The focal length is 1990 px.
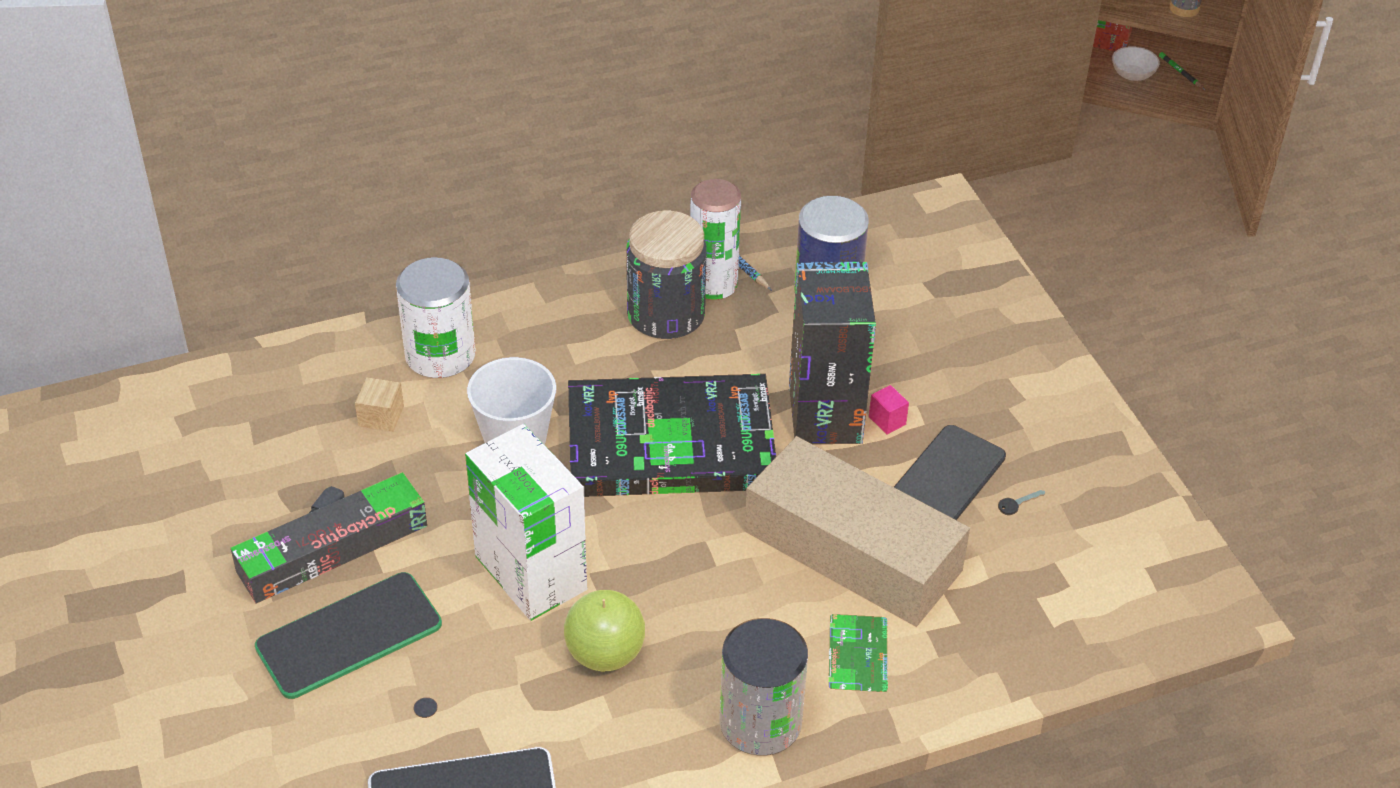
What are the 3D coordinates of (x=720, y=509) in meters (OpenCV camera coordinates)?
(0.020, 0.114, 1.958)

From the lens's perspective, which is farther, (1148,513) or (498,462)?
(1148,513)

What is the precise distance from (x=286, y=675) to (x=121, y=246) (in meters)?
0.904

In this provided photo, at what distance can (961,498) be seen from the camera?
196.3 cm

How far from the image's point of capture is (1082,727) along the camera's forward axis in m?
2.709

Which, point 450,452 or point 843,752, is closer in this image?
point 843,752

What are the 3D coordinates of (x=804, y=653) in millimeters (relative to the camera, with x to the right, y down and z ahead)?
(90, 222, 1702)

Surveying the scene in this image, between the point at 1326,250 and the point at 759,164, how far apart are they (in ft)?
3.253

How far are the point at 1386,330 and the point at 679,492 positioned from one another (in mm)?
1745

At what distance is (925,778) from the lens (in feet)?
8.686

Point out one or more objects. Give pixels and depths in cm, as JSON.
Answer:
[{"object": "coin", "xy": [425, 707], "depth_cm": 178.6}, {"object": "phone", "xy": [952, 470], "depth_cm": 198.8}]

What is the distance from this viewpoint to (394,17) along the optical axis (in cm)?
383.6

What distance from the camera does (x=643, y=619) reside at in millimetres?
1807

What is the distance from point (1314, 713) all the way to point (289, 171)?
1939 millimetres

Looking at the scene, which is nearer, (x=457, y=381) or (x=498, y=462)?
(x=498, y=462)

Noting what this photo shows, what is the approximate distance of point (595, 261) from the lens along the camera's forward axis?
2210 mm

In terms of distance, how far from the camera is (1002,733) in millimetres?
1787

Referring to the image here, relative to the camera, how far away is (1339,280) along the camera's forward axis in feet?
10.997
